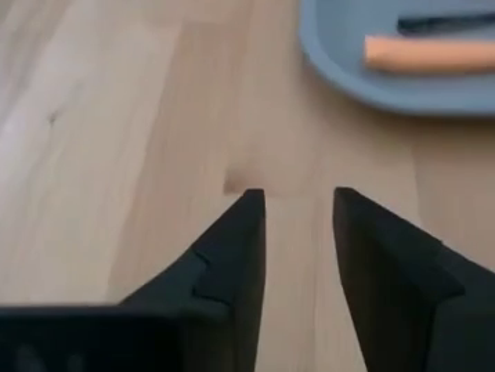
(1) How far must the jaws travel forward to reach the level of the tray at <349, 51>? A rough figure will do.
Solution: I'd say 0.18 metres.
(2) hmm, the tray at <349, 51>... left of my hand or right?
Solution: Right, no doubt.
